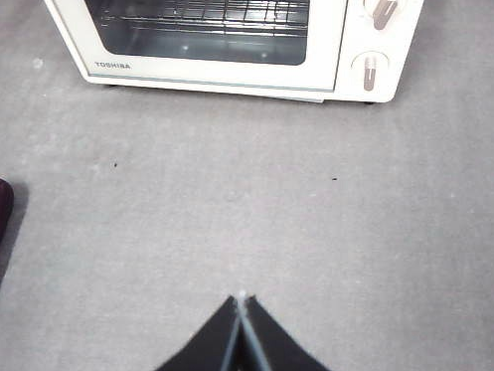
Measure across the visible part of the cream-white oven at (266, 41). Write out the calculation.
Actual span ≈ 36.3 cm
Edges: (66, 41), (410, 41)
Apparent span = 410 − 66 = 344 px
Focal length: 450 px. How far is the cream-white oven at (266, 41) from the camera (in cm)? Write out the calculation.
Depth = focal length × actual span / apparent span = 450 × 36.3 / 344 = 47.5 cm
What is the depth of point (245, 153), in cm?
51.6
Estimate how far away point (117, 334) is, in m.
0.426
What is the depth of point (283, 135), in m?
0.526
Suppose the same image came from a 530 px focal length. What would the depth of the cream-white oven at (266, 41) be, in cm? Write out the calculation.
Depth = focal length × actual span / apparent span = 530 × 36.3 / 344 = 55.9 cm
